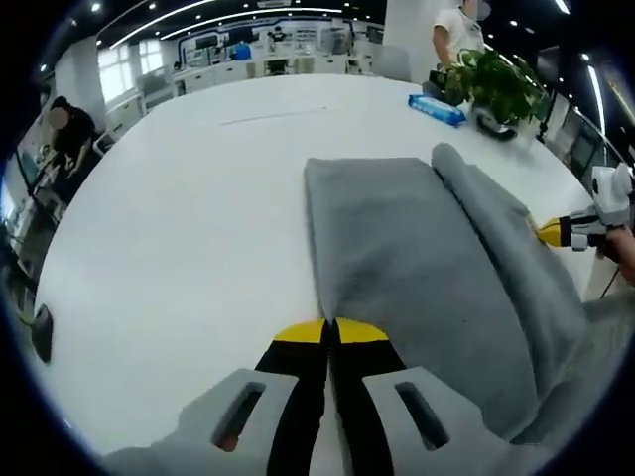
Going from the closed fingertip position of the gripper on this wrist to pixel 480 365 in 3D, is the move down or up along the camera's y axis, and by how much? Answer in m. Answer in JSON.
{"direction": "down", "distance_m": 0.043}

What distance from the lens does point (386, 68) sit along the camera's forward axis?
66.61 inches

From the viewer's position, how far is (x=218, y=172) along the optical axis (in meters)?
0.247

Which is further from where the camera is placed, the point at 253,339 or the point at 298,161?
the point at 298,161

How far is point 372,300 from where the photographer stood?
5.11 inches

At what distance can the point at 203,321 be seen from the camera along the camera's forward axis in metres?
0.130

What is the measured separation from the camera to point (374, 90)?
0.597m

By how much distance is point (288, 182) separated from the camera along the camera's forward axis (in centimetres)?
23.3

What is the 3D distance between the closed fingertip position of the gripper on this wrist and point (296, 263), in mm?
55

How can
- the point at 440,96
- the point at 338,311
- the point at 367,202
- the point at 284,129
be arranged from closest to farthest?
the point at 338,311 < the point at 367,202 < the point at 284,129 < the point at 440,96

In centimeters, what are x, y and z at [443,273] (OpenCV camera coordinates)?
(9.0, 3.2, 14.2)

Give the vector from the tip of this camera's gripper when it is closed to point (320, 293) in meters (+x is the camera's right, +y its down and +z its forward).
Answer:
(-0.001, -0.008, 0.015)

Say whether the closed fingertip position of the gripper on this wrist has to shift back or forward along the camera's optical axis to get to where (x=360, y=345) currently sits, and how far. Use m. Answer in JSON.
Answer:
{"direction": "back", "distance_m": 0.043}

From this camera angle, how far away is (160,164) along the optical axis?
0.884ft

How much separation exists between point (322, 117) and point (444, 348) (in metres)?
0.412

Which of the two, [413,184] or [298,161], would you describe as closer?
[413,184]

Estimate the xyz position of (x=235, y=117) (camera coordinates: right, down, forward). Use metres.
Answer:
(-0.197, -0.247, 0.382)

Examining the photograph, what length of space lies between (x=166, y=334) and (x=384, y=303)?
17.0 cm

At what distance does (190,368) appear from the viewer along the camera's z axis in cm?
10.5

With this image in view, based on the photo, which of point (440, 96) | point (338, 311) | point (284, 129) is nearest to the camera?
point (338, 311)

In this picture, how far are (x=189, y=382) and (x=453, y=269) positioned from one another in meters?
0.221

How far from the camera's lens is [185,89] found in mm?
1638

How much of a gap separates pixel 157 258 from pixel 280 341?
16.7cm

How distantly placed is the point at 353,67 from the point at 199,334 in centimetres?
304.8

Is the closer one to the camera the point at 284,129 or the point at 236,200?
the point at 236,200

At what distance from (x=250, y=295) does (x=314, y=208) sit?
94 millimetres

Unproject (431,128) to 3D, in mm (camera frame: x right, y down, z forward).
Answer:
(241, -234, 398)
